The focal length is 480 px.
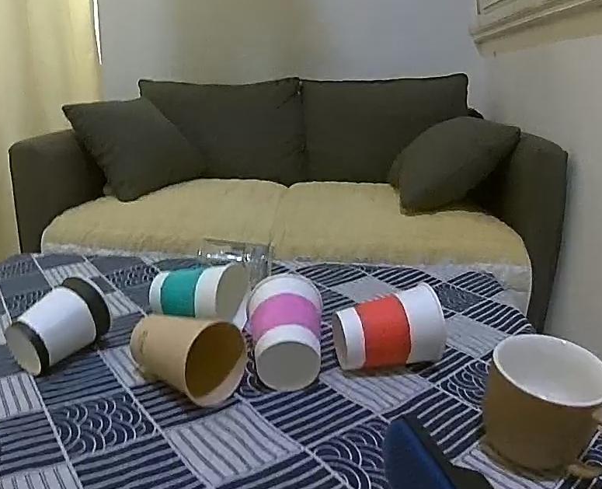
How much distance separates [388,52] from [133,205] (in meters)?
1.008

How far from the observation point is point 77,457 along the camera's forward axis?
0.283m

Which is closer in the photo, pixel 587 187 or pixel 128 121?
pixel 587 187

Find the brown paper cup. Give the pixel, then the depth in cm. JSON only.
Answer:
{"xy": [190, 357], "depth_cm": 36.8}

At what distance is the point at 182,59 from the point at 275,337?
4.894 ft

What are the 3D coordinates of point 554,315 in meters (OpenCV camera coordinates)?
(0.599, 0.143, 0.988)

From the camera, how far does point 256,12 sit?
153.5 centimetres

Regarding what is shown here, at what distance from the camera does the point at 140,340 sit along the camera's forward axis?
0.381 m

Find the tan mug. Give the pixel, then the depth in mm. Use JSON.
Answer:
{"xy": [548, 403], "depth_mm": 263}

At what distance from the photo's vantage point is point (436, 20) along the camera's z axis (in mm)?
1483

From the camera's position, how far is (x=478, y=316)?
538 millimetres

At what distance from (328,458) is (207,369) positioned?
12.9 cm

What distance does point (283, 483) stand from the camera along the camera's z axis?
27.9cm

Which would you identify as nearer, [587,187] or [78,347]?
[78,347]

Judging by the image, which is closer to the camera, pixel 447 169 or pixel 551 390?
pixel 551 390

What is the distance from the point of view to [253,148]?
1466 mm

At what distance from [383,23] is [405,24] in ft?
0.250

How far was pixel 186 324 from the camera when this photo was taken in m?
0.365

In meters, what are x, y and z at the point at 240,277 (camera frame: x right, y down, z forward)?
(-0.063, 0.035, 0.496)
